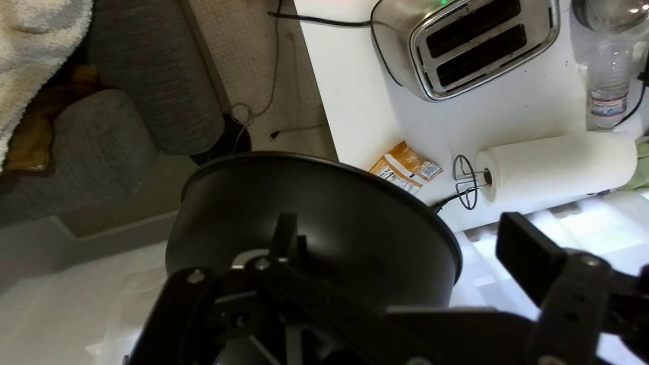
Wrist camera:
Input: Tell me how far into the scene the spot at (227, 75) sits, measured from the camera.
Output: approx. 150.7 centimetres
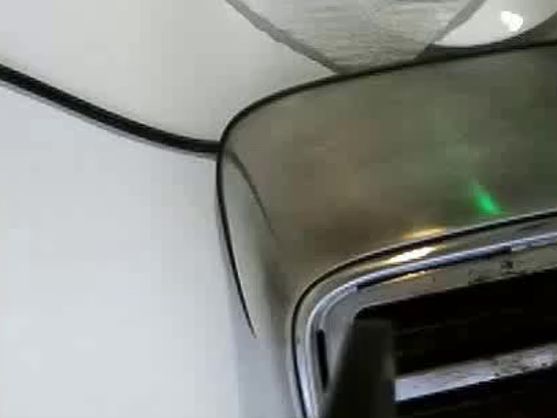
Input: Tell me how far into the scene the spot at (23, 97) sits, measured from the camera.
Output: approx. 55.4 centimetres
